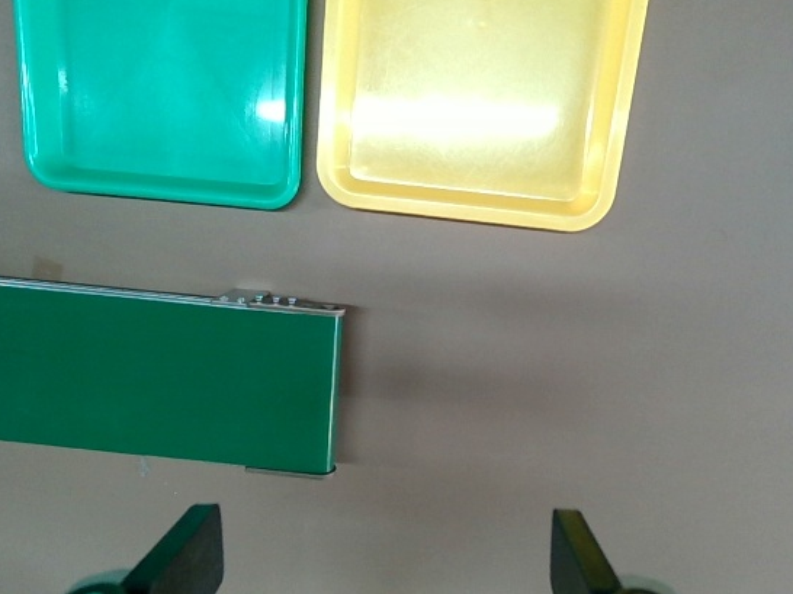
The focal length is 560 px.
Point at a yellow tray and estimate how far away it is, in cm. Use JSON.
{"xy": [461, 208], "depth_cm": 50.8}
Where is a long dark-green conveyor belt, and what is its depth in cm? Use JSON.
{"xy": [148, 379], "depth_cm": 50.2}
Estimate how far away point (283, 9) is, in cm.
49.4
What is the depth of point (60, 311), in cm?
49.1
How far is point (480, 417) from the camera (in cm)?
57.4
